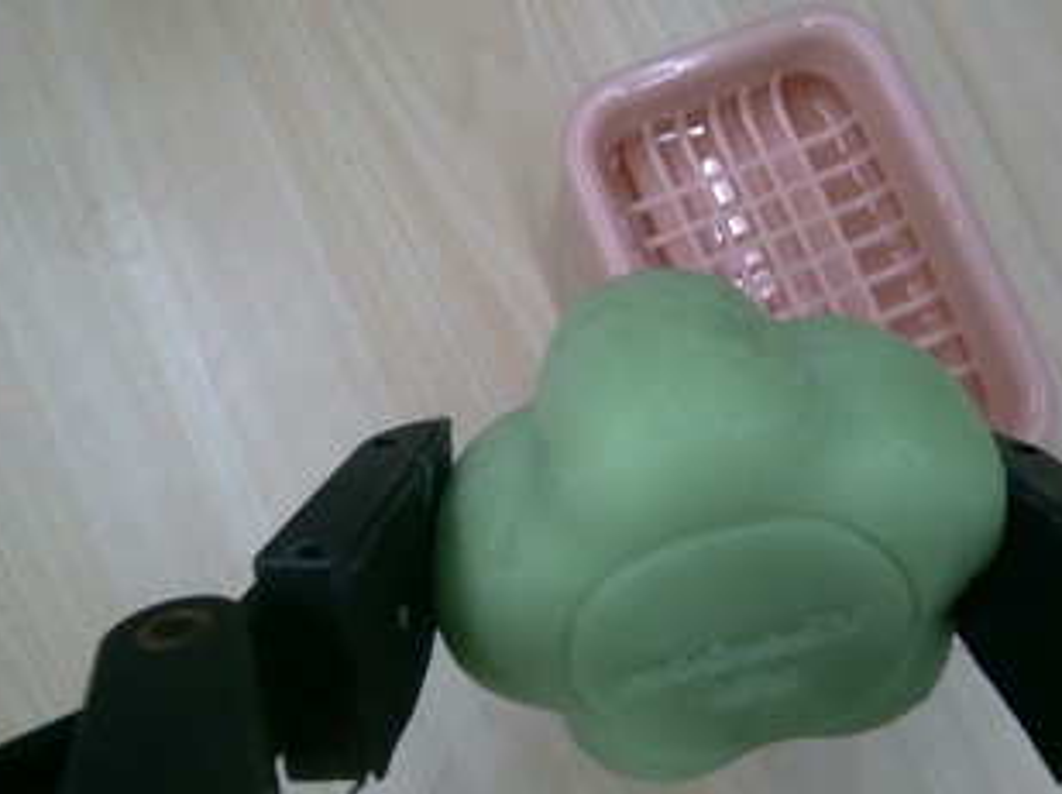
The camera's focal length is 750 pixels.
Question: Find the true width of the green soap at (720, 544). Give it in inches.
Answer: 2.2 inches

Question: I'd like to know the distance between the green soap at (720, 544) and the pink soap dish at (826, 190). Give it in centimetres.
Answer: 14.4 centimetres

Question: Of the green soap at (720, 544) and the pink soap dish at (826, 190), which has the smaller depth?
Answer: the green soap

